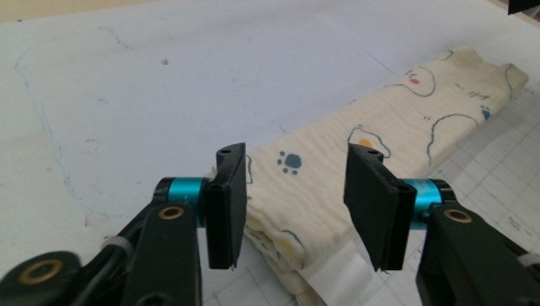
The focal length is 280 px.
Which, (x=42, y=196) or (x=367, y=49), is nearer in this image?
(x=42, y=196)

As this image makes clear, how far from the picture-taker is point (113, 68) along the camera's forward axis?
0.693 feet

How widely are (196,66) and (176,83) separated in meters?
0.03

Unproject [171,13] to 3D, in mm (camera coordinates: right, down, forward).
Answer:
(-96, -136, 267)

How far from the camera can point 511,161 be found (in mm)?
227

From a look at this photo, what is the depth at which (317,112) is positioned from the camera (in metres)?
0.22

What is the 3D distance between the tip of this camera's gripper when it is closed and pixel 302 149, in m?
0.06

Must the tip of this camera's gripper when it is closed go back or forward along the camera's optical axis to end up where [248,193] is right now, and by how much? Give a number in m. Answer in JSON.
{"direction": "forward", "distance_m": 0.032}

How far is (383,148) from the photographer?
0.18 meters

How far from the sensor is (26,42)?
0.692 feet

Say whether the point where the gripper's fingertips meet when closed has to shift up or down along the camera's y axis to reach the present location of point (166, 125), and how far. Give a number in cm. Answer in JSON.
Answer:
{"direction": "up", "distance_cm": 2.6}

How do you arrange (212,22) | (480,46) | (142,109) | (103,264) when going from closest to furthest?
(103,264), (142,109), (212,22), (480,46)

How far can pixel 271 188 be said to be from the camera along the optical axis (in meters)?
0.15

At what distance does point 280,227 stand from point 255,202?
2.0 centimetres

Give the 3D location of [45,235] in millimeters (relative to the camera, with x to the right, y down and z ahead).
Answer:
(-111, 41, 136)

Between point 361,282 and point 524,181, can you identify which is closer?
point 361,282

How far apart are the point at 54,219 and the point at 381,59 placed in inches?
11.76

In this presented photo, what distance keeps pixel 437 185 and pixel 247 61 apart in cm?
19.9

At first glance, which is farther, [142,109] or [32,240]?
[142,109]

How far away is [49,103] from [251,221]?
159mm

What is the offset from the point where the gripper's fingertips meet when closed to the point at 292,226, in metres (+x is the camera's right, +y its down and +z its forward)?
(0.000, 0.026, 0.013)

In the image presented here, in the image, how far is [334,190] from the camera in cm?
15.1

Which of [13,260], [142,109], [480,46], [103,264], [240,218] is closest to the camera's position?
[103,264]

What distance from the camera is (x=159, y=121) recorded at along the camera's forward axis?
189 mm

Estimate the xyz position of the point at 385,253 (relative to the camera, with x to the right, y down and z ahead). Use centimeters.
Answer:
(3.2, 2.8, 7.6)

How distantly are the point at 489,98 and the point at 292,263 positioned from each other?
231 millimetres

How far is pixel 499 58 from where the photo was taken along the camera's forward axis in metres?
0.33
